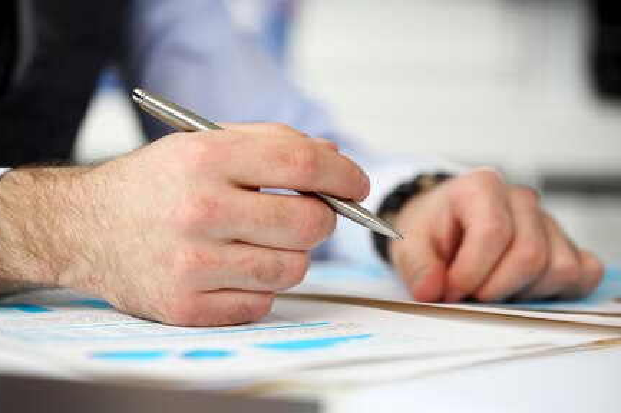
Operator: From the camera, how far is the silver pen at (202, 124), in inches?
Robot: 21.2 in
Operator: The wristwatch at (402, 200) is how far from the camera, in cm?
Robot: 69.2 cm
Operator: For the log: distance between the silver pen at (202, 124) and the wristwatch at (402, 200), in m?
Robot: 0.183 m
